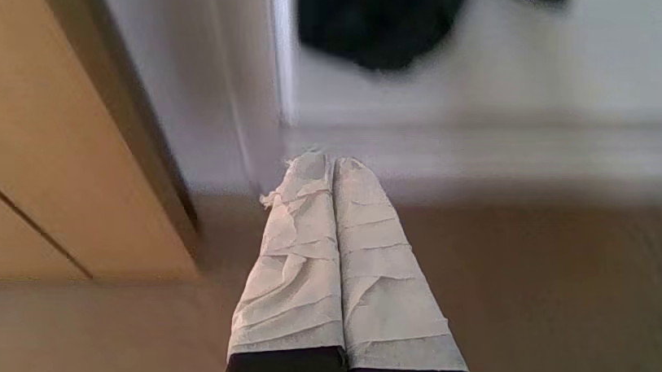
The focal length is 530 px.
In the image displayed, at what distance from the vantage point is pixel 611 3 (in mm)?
917

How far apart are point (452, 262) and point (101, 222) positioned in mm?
479

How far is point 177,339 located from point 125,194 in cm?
28.0

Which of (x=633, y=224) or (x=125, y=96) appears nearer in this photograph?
(x=125, y=96)

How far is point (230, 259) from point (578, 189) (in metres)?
0.52

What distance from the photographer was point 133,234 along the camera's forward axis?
22.53 inches

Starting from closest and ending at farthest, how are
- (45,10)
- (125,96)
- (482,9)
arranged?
(45,10), (125,96), (482,9)

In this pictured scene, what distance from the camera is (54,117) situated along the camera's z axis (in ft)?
1.22

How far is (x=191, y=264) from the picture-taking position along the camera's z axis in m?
0.67

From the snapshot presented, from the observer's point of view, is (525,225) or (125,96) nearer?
(125,96)

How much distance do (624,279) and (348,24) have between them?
1.734 feet

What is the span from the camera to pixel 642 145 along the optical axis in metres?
0.80

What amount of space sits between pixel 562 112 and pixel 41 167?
0.71 m

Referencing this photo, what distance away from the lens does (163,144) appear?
0.61 m

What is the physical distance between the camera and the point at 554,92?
832mm

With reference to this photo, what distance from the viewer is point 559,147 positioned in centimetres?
78.8

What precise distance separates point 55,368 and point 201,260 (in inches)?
9.26

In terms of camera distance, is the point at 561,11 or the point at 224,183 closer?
the point at 224,183

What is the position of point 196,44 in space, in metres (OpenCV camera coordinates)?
(-0.124, -0.130, 0.477)

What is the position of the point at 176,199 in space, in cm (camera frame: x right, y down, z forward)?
(-17.2, 1.5, 57.4)

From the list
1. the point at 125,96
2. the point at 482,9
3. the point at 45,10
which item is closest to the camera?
the point at 45,10

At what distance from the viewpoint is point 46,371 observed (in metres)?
0.65

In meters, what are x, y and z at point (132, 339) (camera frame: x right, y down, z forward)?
(-0.266, 0.206, 0.681)
